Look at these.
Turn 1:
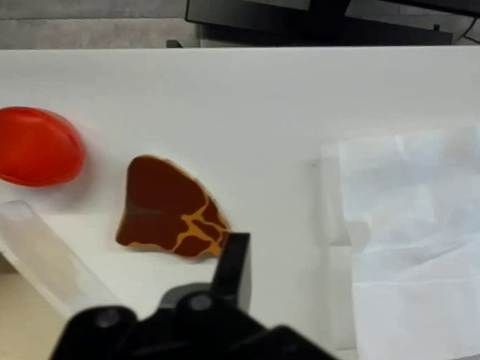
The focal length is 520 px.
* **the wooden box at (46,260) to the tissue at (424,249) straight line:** 25.6 cm
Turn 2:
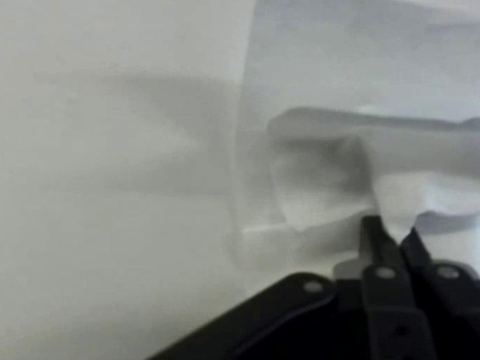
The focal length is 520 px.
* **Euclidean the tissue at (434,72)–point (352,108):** 2.7 cm
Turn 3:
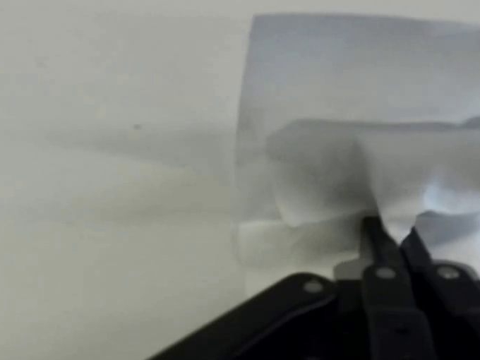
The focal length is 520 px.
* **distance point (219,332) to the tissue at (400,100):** 9.0 cm
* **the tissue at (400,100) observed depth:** 15.2 cm
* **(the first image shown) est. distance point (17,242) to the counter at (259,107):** 17.7 cm
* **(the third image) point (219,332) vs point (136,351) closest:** point (219,332)
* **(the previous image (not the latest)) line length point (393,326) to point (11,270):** 11.4 cm
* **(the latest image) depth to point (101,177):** 16.5 cm
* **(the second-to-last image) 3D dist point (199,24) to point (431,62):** 6.9 cm
